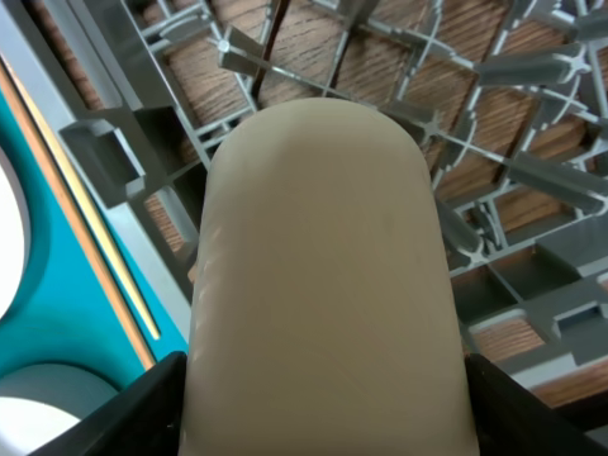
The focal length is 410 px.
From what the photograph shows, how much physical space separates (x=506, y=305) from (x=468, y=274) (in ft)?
0.14

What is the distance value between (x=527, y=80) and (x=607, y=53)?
0.09 metres

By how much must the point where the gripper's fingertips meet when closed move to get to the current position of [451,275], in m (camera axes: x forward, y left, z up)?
(0.145, -0.083, 0.006)

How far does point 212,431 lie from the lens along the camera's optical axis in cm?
7.3

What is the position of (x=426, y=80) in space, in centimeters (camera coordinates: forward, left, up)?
(21.6, -6.6, 7.9)

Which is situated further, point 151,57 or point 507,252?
point 507,252

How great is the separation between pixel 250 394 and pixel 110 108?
126 millimetres

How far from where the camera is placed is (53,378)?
0.870 ft

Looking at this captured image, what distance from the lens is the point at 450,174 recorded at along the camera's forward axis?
23.4 centimetres

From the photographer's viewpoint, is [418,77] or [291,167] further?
[418,77]

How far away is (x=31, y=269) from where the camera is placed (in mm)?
261

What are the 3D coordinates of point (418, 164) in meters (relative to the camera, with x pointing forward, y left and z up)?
(0.102, -0.029, 0.016)

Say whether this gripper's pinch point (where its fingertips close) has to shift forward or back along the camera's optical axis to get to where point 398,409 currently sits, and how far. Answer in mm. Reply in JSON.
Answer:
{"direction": "back", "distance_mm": 24}

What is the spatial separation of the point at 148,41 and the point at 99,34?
4.5 cm

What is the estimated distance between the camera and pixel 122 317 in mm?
268

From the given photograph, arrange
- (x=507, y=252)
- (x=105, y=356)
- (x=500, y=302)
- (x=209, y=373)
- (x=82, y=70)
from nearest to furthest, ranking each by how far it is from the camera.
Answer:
(x=209, y=373) → (x=82, y=70) → (x=500, y=302) → (x=507, y=252) → (x=105, y=356)

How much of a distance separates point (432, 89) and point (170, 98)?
0.14 meters

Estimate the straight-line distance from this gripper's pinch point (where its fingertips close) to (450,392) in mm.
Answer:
29

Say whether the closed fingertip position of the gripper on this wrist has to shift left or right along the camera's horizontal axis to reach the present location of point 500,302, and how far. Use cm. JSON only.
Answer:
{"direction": "right", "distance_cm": 9.7}

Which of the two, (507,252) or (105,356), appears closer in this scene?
(507,252)

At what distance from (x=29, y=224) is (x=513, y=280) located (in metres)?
0.28

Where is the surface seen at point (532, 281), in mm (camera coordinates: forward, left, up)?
(211, -122, -29)

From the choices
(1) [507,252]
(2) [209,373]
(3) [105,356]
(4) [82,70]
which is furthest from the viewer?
(3) [105,356]

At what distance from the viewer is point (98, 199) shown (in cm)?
14.1

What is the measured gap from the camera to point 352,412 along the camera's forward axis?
69 mm

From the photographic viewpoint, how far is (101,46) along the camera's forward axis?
0.542 feet

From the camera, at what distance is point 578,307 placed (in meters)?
0.18
